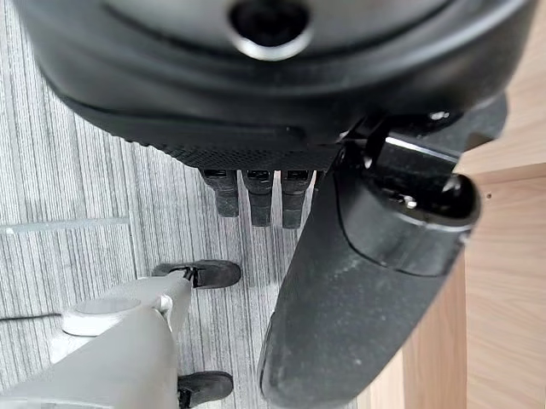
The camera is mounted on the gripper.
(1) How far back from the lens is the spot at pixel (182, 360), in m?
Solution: 0.572 meters
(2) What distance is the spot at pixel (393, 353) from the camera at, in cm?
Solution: 7.2 centimeters
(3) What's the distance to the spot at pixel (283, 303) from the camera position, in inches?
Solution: 3.2 inches
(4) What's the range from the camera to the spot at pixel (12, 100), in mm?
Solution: 493 millimeters
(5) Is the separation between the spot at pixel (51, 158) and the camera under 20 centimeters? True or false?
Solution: false
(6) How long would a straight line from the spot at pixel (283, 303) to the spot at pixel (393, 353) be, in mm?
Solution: 33 millimeters
